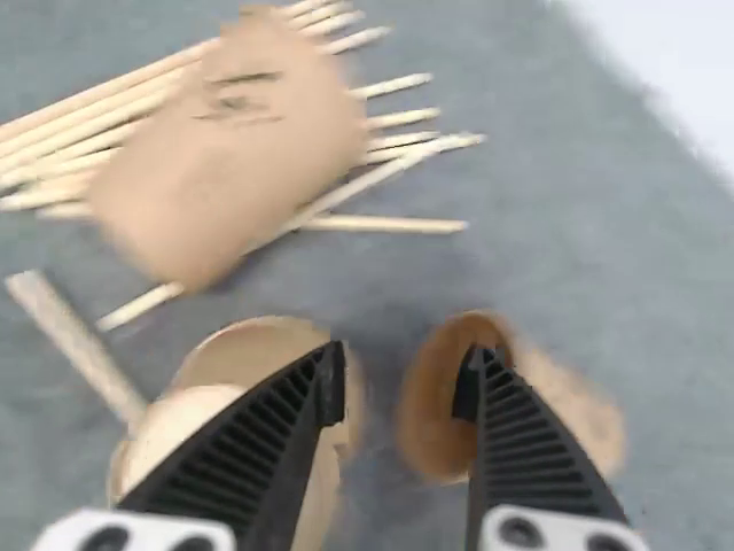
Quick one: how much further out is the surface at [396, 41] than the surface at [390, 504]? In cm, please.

5.6cm

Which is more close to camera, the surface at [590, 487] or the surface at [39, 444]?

the surface at [590, 487]

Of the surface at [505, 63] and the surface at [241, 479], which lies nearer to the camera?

the surface at [241, 479]

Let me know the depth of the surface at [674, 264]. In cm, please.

36.1cm

